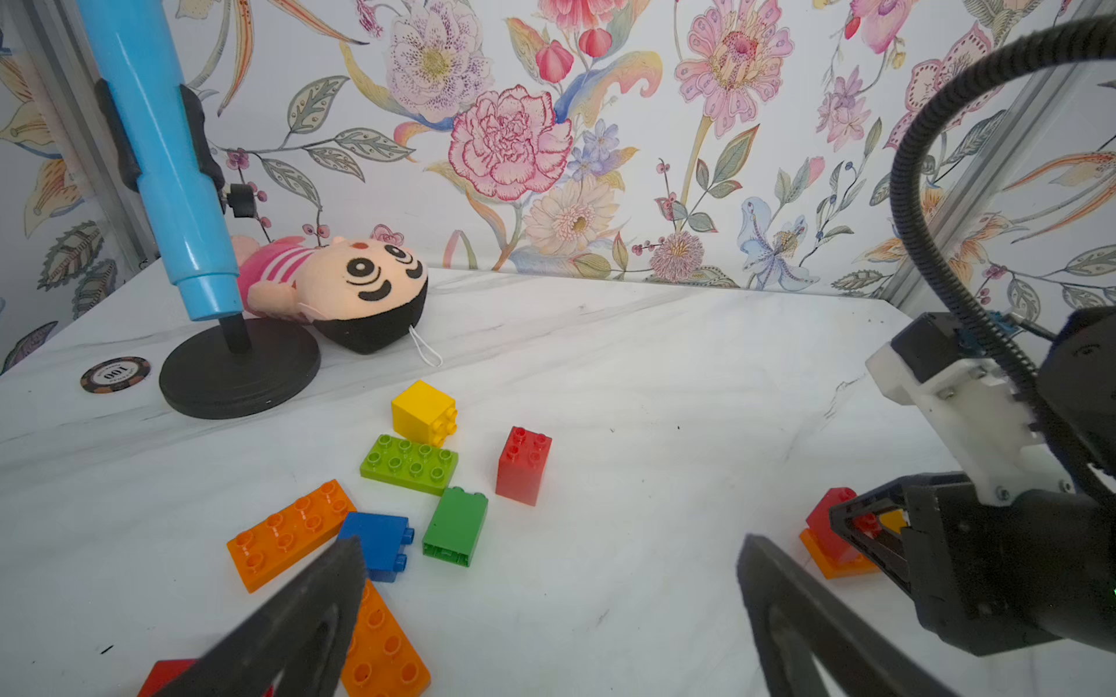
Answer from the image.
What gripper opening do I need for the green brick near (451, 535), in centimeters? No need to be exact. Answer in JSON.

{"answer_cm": 3}

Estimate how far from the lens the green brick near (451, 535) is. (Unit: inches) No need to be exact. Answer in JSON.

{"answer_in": 10}

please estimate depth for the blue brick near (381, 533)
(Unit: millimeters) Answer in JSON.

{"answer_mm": 241}

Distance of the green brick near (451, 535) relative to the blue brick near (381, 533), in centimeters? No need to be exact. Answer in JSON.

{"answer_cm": 4}

